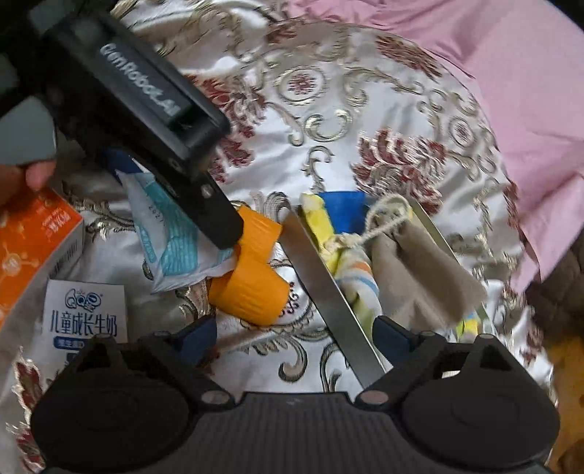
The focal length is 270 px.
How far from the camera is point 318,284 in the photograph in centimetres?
20.9

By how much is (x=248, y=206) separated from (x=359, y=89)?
27.4cm

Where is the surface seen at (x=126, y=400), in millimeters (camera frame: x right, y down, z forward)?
(-38, 37, 45)

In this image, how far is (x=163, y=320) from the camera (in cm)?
14.9

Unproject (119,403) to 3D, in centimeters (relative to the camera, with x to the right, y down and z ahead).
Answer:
(-4.0, 3.7, 4.4)

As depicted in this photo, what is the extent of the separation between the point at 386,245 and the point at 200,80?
0.901 ft

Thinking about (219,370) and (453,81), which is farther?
(453,81)

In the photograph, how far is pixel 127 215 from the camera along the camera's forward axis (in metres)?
0.163

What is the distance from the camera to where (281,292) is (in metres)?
0.166

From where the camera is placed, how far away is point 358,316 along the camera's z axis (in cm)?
18.2

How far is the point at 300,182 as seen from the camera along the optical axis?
300mm

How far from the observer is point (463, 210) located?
0.367 metres

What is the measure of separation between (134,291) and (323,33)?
1.609 ft

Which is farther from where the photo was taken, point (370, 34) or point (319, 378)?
point (370, 34)

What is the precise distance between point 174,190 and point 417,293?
181 millimetres

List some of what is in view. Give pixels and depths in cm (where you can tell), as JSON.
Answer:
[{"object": "tray", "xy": [329, 292], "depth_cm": 20.0}, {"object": "orange box", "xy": [33, 248]}, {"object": "white milk carton", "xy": [87, 314], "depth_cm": 11.1}, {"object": "pouch", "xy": [424, 270], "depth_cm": 21.0}, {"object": "tissue packet", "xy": [175, 241], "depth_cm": 14.7}, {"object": "orange band", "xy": [252, 285]}]

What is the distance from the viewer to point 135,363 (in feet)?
0.241

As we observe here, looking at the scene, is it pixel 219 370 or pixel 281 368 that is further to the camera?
pixel 281 368
